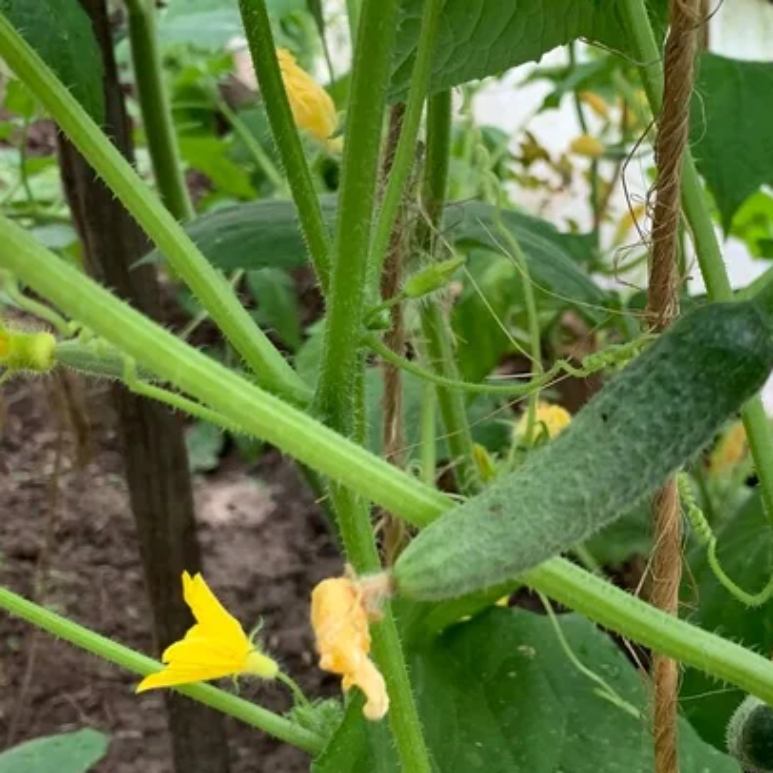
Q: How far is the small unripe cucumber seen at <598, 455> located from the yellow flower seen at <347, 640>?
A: Around 6.8 cm
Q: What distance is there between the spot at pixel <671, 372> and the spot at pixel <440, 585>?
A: Around 7.4 cm
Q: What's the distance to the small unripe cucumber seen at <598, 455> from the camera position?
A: Around 40.7 cm
